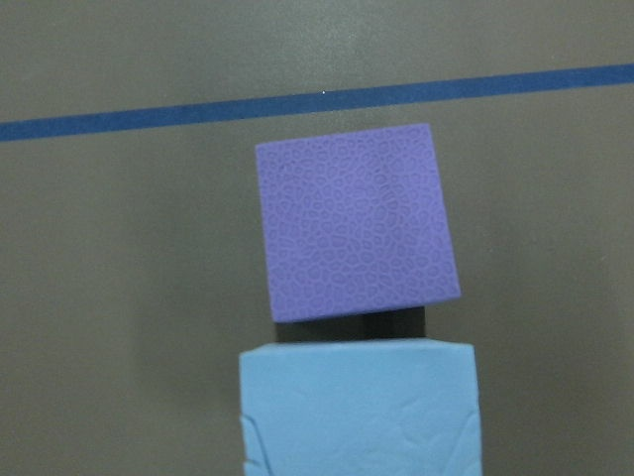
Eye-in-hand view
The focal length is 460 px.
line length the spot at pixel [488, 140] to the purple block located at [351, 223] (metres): 0.104
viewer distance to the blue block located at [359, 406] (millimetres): 126
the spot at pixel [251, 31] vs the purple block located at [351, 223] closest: purple block located at [351, 223]
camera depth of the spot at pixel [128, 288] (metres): 0.206
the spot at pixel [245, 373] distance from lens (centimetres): 12.8
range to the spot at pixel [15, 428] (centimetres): 19.7
